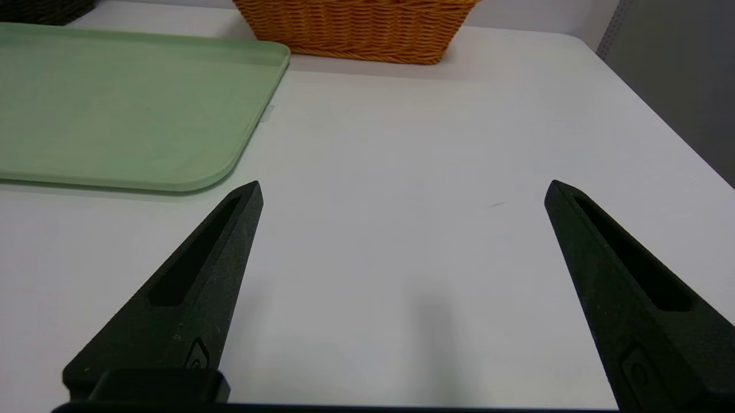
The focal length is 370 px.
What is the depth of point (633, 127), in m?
0.366
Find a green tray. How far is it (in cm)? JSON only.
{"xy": [131, 106], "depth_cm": 34.0}
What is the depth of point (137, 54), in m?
0.421
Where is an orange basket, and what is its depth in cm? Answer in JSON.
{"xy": [386, 30], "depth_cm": 41.3}
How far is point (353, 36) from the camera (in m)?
0.425
